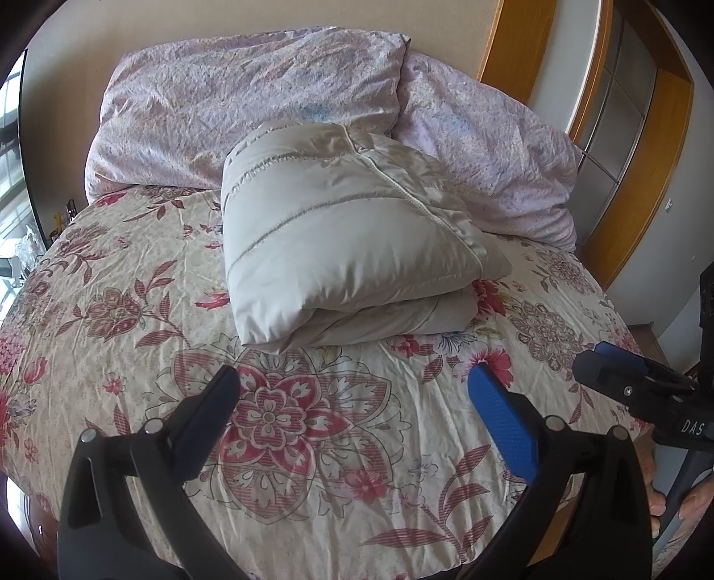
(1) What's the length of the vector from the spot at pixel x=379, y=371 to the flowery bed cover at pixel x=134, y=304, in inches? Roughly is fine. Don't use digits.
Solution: ten inches
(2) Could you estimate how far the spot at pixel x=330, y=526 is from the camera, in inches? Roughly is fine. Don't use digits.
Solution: five inches
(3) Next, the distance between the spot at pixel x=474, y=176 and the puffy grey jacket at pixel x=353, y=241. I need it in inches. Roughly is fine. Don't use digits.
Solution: sixteen inches
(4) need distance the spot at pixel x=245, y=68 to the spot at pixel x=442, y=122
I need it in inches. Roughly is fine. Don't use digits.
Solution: fifteen inches
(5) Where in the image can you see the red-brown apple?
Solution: red-brown apple not visible
